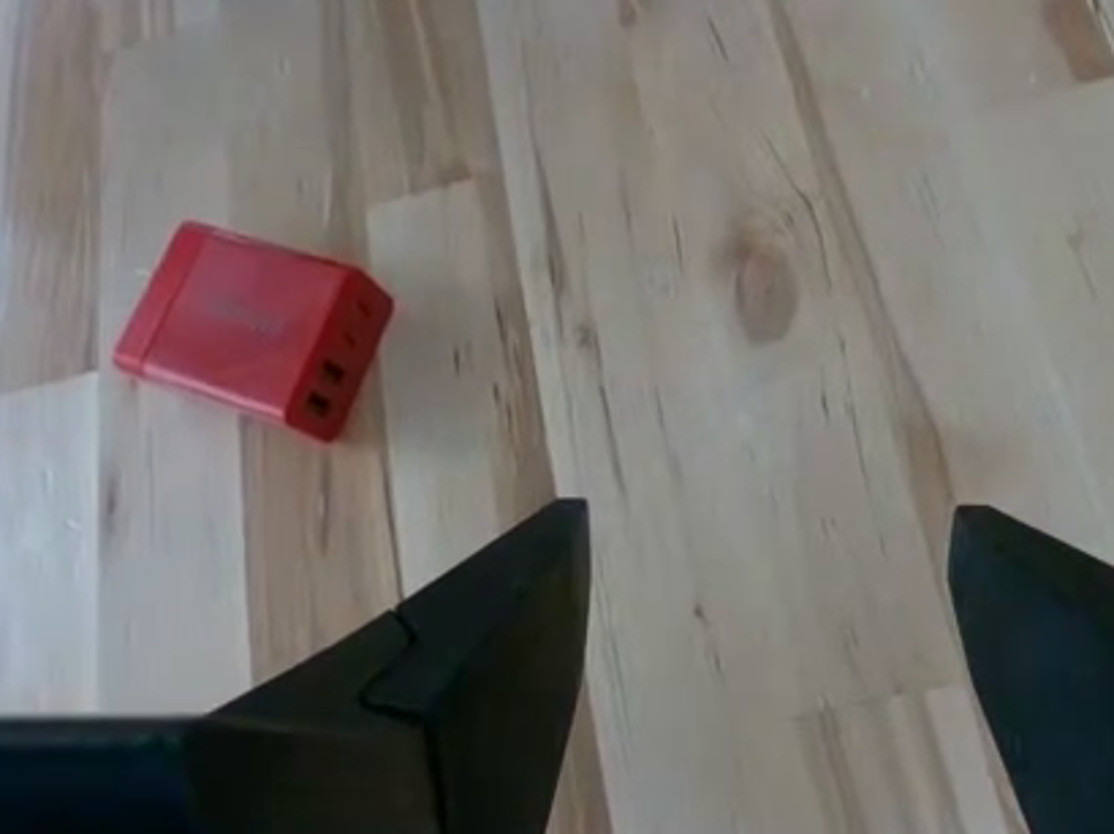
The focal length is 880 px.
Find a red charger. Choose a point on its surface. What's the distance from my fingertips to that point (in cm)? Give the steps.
Where the fingertips would meet: at (771, 557), depth ~ 11.0 cm
Red charger: at (259, 319), depth ~ 22.8 cm
Ahead = object depth - fingertip depth = 22.8 - 11.0 = 11.8 cm
Right of the fingertips ~ -12.2 cm
Down from the fingertips ~ -4.1 cm
Distance = sqrt(ahead**2 + right**2 + down**2) = sqrt(11.8**2 + (-12.2)**2 + (-4.1)**2) = 17.5 cm
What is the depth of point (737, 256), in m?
0.244
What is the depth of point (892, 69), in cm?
25.5
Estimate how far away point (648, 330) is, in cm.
24.1
